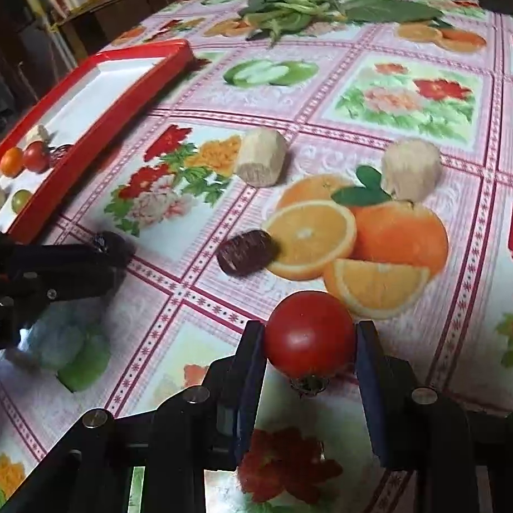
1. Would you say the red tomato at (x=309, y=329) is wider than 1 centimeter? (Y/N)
Y.
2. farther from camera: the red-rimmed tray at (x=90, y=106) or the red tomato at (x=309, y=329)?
The red-rimmed tray.
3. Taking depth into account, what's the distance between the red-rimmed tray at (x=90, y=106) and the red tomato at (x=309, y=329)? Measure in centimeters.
36.2 centimeters.
